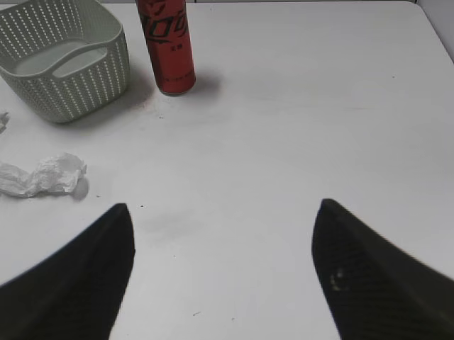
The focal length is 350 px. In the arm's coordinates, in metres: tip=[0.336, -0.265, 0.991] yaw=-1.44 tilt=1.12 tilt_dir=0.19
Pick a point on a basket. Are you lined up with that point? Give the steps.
Basket: pixel (65, 59)
Where the gripper would land if it went straight down: below the picture
Offset right in the picture ≈ -0.182 m
Offset up in the picture ≈ 0.271 m
Picture right, in the arm's axes = (cos(yaw), sin(yaw)) = (cos(-1.44), sin(-1.44)) = (0.130, -0.991)
Picture up, in the arm's axes = (-sin(yaw), cos(yaw)) = (0.991, 0.130)
Move = offset right × picture right + offset up × picture up = -0.182 × (0.130, -0.991) + 0.271 × (0.991, 0.130) = (0.245, 0.216) m
New position = tip + move = (0.336, -0.265) + (0.245, 0.216) = (0.581, -0.049) m
Distance to move = √(0.245² + 0.216²) = 0.327 m
Lined up (within 0.02 m)? 0.327 ≥ 0.02, so no
